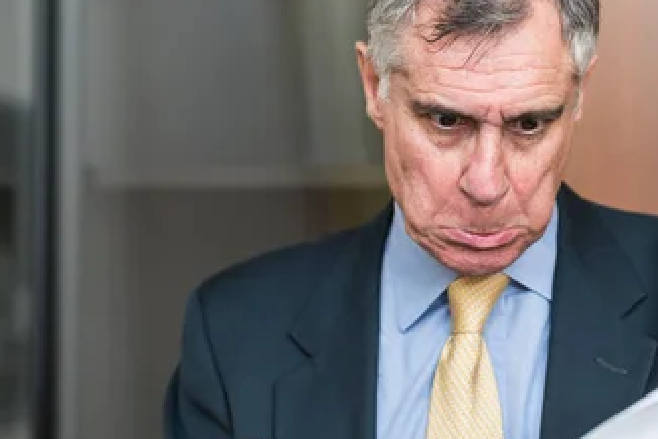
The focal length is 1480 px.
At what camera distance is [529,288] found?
1.51 metres

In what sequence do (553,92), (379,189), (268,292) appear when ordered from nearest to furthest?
(553,92), (268,292), (379,189)

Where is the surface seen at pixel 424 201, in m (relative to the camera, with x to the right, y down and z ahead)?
(0.09, -0.02, 1.43)

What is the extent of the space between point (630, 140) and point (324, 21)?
86 cm

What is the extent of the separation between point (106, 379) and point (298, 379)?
1.15 meters

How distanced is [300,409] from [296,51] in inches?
48.9

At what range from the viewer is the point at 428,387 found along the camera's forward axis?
1.49 m

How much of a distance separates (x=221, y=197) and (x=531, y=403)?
1.30m

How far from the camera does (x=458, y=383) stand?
145 centimetres

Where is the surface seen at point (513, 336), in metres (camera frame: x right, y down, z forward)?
(0.19, 0.12, 1.49)

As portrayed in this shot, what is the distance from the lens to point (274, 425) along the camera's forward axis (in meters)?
1.52

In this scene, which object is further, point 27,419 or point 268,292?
point 27,419

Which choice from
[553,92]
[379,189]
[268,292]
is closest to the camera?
[553,92]

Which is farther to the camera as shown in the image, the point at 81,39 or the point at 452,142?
the point at 81,39

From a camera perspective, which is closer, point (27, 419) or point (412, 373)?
point (412, 373)

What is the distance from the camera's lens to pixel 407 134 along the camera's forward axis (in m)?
1.43

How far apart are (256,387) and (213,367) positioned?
0.20ft

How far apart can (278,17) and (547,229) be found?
1203 millimetres

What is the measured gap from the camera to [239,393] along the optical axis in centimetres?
154

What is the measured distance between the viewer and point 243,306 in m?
1.62

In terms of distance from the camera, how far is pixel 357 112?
260 cm

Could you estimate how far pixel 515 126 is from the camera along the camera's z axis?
138 cm

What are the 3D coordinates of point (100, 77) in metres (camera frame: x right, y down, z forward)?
(-0.41, -0.25, 2.65)
